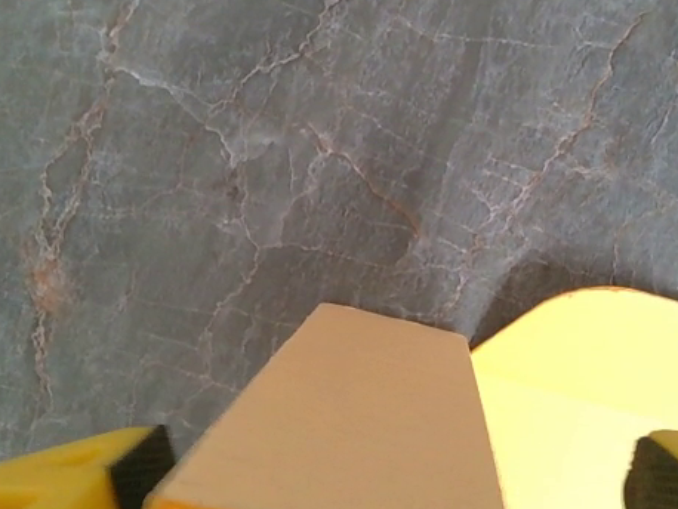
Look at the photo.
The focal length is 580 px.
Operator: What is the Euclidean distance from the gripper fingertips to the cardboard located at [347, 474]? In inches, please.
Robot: 0.9 inches
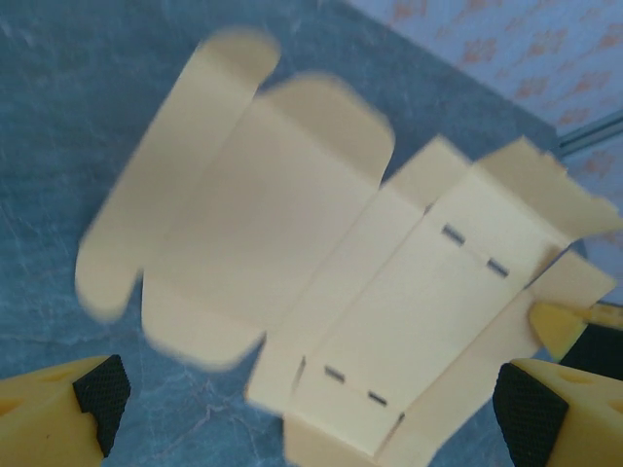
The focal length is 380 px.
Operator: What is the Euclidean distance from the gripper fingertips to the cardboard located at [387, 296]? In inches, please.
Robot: 8.0 inches
